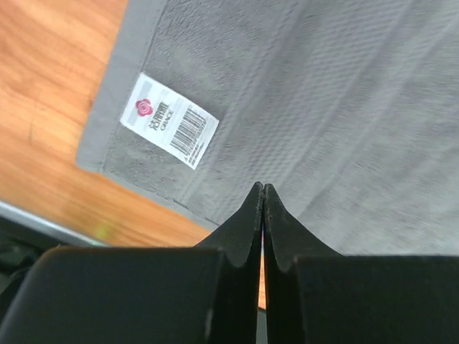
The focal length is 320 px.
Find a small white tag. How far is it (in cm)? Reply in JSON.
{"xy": [158, 114], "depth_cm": 17.3}
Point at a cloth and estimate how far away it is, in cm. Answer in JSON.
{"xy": [356, 76], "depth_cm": 16.5}
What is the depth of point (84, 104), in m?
0.170
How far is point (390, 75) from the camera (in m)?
0.165
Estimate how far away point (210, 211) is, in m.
0.201
